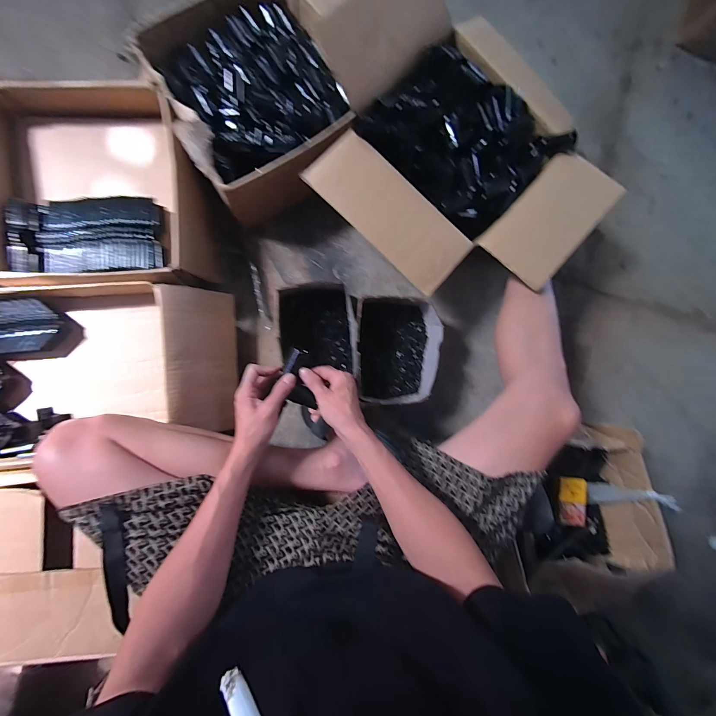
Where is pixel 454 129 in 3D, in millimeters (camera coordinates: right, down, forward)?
(165, -390, 558)

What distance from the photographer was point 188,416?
56.2cm

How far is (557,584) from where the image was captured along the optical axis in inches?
26.28

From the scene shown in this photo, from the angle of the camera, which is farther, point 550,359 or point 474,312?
point 474,312

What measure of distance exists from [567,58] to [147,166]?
980 millimetres

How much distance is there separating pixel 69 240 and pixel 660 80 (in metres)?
1.308

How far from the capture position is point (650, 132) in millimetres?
788

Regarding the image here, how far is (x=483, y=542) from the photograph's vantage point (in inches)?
18.21

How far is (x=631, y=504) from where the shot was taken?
690 millimetres

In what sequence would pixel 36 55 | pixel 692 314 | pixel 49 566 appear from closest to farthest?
pixel 49 566 → pixel 36 55 → pixel 692 314

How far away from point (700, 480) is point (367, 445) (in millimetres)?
902

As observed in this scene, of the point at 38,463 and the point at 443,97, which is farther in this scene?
the point at 443,97

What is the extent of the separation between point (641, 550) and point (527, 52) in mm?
1152

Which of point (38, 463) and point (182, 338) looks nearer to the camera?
point (38, 463)

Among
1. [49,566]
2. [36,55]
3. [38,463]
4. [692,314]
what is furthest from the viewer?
[692,314]

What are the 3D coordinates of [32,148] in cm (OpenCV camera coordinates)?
(-56.3, -36.2, 56.7)

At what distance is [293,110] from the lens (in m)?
0.600

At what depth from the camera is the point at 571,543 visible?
26.95 inches

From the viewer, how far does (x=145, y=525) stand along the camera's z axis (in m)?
0.422

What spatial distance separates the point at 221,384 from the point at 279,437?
0.538 ft

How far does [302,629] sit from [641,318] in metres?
0.939

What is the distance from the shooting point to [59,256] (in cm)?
54.4

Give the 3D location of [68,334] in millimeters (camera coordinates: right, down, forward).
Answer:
(-498, -41, 564)
